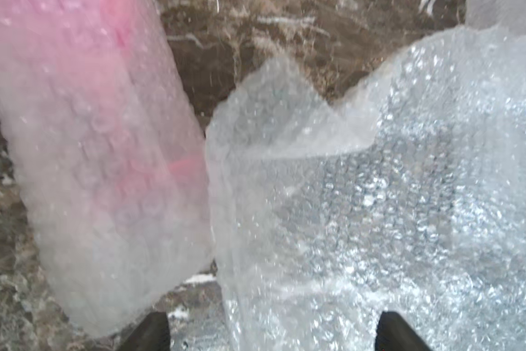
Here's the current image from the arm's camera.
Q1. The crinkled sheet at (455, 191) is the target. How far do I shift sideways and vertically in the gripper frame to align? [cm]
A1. Right 15.1 cm; down 5.1 cm.

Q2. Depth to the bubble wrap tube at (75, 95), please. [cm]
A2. Around 13.1 cm.

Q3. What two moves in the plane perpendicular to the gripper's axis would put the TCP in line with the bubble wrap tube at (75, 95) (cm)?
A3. Left 8.4 cm; up 5.0 cm.

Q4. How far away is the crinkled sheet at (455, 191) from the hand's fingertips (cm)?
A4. Around 21.9 cm.

